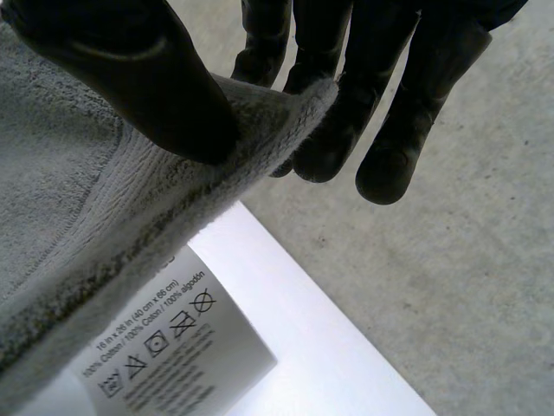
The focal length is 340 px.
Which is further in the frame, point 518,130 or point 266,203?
point 266,203

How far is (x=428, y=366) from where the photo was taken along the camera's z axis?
62.9 centimetres

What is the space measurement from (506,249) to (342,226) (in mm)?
282

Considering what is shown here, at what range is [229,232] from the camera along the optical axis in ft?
2.102

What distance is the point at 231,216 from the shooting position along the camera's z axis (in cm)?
70.4

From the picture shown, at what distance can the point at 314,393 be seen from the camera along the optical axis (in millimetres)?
461

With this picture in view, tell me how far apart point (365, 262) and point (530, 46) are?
45.0 centimetres

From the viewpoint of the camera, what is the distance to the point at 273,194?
75.1 centimetres

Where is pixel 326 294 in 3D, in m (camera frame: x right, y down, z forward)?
(0.109, 0.185, 0.707)

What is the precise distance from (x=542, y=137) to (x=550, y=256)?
19.0cm

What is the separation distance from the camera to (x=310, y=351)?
0.527 m

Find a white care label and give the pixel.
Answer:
(173,343)

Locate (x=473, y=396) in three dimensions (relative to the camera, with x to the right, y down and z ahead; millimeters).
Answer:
(354, 339, 598)

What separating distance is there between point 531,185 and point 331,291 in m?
0.395

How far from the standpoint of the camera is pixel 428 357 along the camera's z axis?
2.059 ft

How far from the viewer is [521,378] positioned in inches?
22.28
